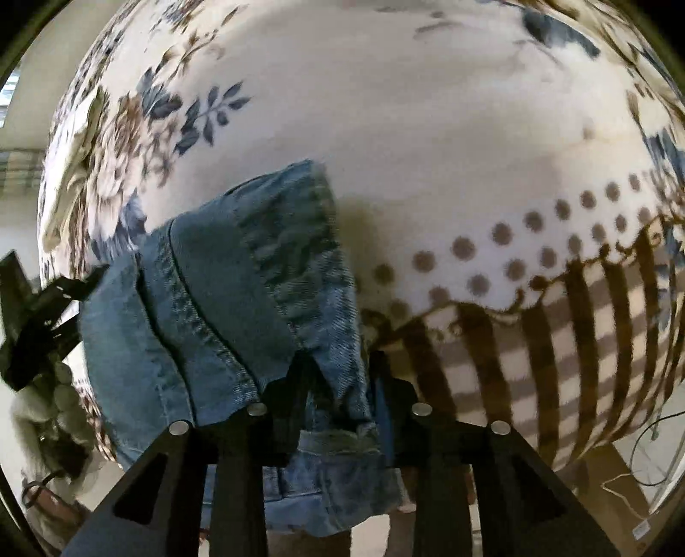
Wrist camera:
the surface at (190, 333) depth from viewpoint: 118 mm
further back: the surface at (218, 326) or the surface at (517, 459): the surface at (218, 326)
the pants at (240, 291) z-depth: 112 mm
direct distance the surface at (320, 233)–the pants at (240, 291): 44 mm
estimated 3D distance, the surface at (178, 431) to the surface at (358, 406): 71 mm
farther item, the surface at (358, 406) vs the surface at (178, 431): the surface at (358, 406)
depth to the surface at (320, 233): 105 mm
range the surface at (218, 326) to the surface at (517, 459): 130 mm
